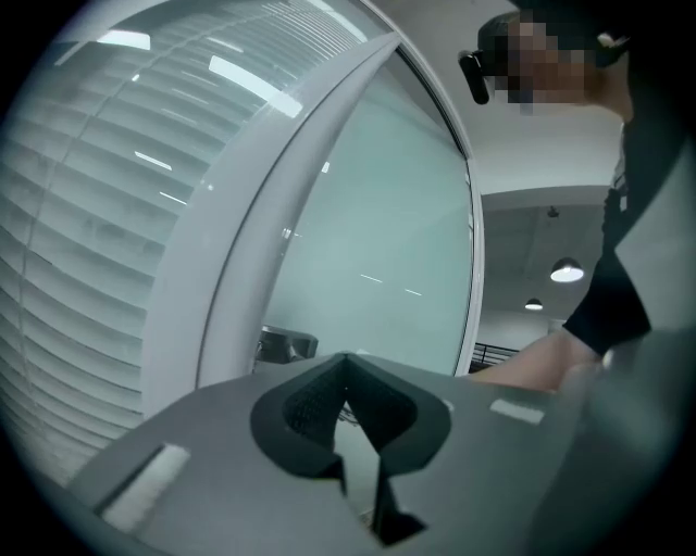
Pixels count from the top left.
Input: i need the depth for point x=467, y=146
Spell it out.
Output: thirty-one inches
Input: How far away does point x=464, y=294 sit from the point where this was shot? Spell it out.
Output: twenty-four inches
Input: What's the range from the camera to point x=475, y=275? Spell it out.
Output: twenty-seven inches
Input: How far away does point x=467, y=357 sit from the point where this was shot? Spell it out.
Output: twenty-four inches
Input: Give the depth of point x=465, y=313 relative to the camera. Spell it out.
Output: twenty-five inches
